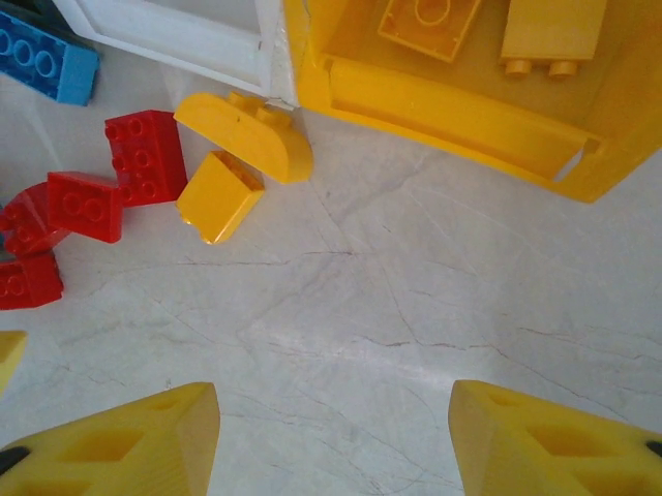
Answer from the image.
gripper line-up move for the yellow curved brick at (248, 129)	Left 1.4 inches / up 1.6 inches.
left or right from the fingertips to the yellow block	Right.
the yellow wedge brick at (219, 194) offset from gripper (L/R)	Left 2.2 inches.
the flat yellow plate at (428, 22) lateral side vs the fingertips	Right.
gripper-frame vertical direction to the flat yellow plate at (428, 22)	Up.
